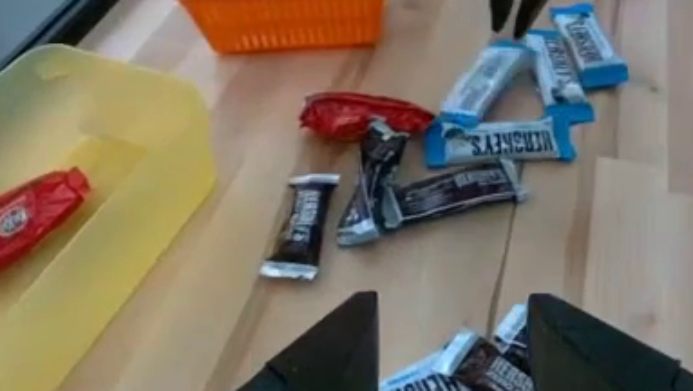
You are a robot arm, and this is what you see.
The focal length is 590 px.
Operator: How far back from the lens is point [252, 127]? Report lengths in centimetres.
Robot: 40.6 cm or so.
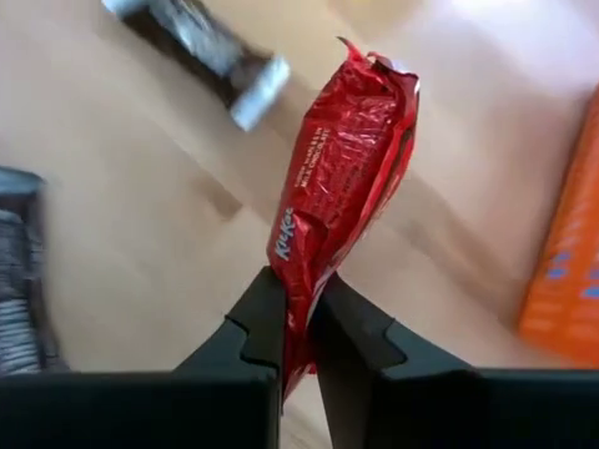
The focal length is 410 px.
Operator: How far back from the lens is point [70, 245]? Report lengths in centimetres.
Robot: 14.2 cm or so.
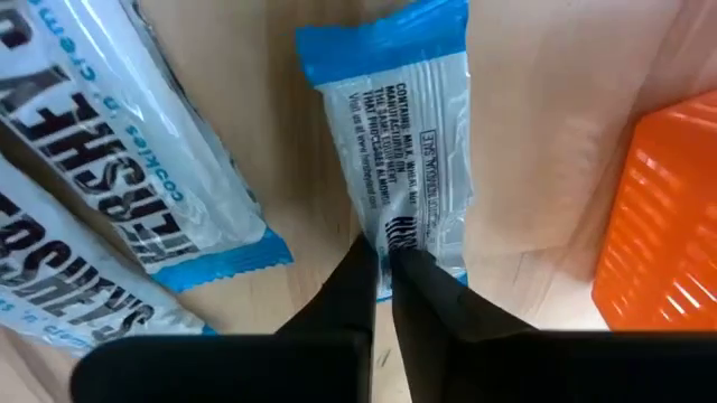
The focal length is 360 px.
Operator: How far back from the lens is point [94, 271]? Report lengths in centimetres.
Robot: 8.6 cm or so.
